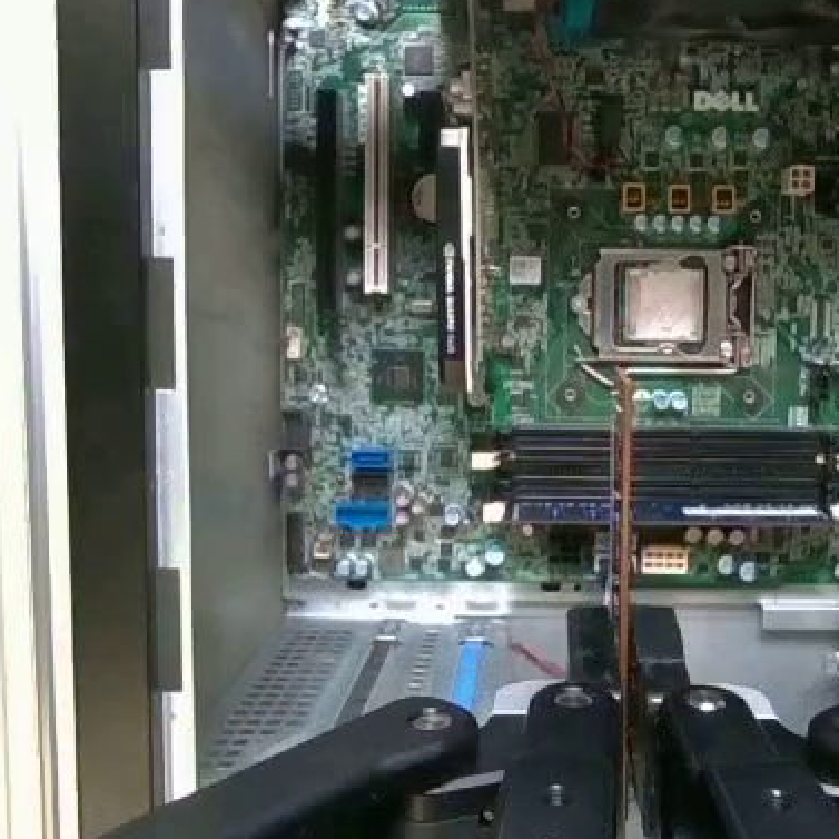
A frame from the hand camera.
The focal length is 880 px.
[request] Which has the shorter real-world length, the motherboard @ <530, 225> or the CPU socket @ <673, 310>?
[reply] the CPU socket
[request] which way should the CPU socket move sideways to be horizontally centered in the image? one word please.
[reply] left
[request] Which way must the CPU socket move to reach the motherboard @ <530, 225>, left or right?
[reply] left
